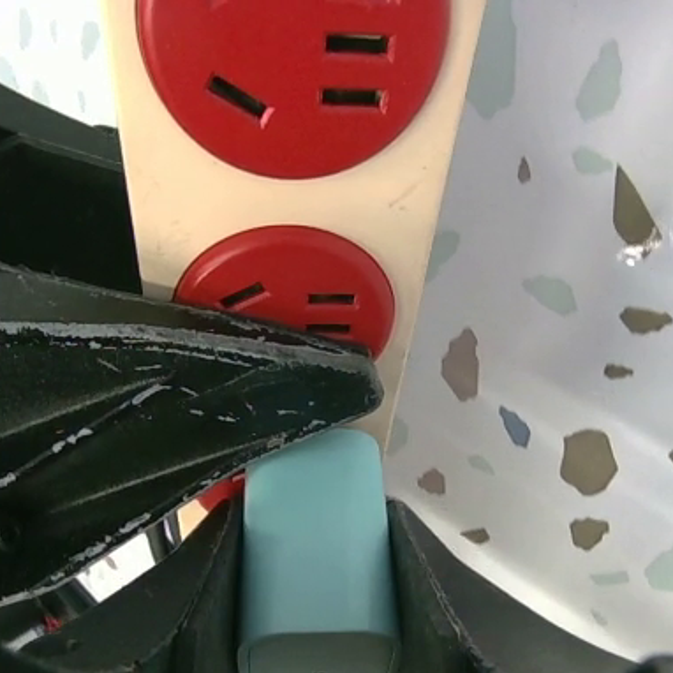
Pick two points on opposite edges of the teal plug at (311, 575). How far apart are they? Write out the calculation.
Actual span ≈ 2.1 cm
Endpoints: (243, 578), (390, 573)
Span in pixels = √((390 - 243)² + (578 - 573)²) = 147 px
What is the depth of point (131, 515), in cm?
12.5
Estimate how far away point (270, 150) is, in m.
0.090
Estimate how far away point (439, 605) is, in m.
0.088
